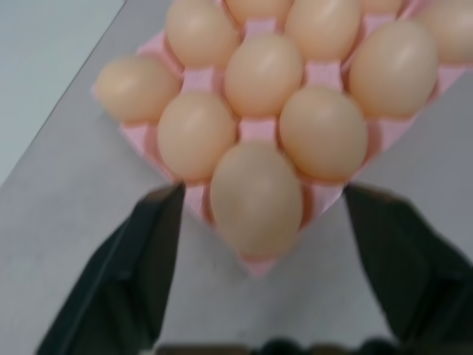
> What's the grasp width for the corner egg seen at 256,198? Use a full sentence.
The corner egg seen at 256,198 is approximately 1.4 inches in width.
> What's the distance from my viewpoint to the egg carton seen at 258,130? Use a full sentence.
From the viewpoint of this photo, the egg carton seen at 258,130 is 5.2 inches away.
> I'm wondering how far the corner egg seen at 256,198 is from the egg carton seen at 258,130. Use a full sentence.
Going straight from the egg carton seen at 258,130 to the corner egg seen at 256,198 covers 1.7 inches.
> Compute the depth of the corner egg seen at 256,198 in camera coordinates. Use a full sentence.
The range from the camera to the corner egg seen at 256,198 is 4.0 inches.
